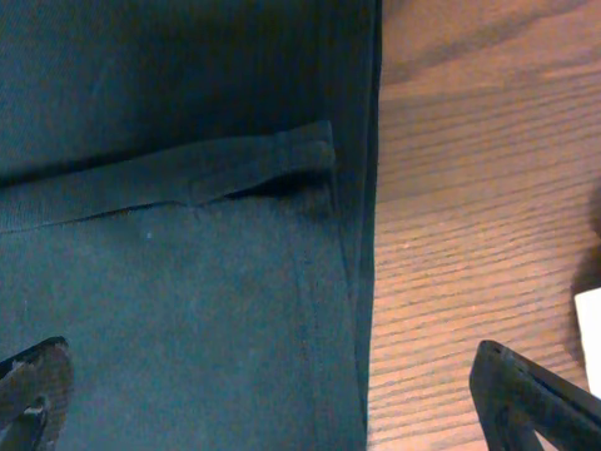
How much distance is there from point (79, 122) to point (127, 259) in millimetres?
51

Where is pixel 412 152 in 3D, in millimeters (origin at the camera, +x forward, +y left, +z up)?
(157, -42, 28)

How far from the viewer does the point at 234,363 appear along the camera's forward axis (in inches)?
6.22

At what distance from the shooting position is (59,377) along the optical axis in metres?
0.087

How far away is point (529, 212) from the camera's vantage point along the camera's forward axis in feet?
0.554

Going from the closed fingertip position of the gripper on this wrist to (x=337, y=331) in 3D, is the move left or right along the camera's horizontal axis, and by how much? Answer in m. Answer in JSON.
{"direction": "right", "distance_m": 0.022}

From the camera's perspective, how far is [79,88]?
0.133m

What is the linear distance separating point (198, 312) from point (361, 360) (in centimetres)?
6.9

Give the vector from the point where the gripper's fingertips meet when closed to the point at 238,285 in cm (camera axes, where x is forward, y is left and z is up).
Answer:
(5.8, 1.6, 1.2)

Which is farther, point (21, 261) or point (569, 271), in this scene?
point (569, 271)

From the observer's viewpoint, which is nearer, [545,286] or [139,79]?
[139,79]

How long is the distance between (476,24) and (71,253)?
170mm

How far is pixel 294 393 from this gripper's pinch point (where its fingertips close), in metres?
0.077

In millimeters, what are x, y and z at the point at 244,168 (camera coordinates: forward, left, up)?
(145, 20, 20)

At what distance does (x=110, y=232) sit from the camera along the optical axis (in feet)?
0.468

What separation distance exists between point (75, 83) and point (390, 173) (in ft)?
0.383

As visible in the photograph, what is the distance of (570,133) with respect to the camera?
0.166m

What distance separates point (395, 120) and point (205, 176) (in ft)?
0.239

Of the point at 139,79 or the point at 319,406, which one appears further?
the point at 319,406

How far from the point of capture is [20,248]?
13.9 centimetres

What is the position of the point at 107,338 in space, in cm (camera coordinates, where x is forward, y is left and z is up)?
(14.9, 7.3, -4.3)

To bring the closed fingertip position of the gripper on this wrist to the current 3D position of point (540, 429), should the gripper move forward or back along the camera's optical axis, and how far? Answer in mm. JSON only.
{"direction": "back", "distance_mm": 19}

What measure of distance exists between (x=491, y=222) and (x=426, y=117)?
50mm

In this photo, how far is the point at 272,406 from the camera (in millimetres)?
163

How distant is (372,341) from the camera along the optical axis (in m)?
0.168
